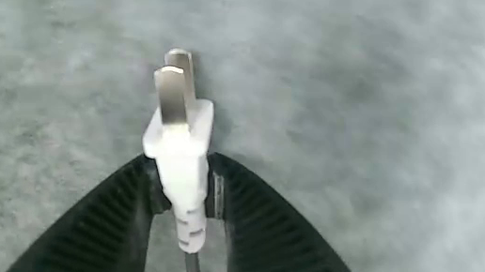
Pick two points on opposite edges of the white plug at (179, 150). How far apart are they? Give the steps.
Real size ≈ 1.6 cm
Edge pixels: (144, 148), (207, 152)
Size in the image = √((207 - 144)² + (152 - 148)²) = 63 px
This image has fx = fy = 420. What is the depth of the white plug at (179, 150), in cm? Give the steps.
Distance = focal length × real size / size in the image = 420 × 1.6 / 63 = 10.7 cm
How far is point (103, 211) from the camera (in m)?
0.10
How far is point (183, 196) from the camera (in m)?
0.12
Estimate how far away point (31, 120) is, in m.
0.12
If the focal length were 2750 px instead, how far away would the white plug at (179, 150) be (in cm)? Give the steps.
Distance = focal length × real size / size in the image = 2750 × 1.6 / 63 = 69.8 cm
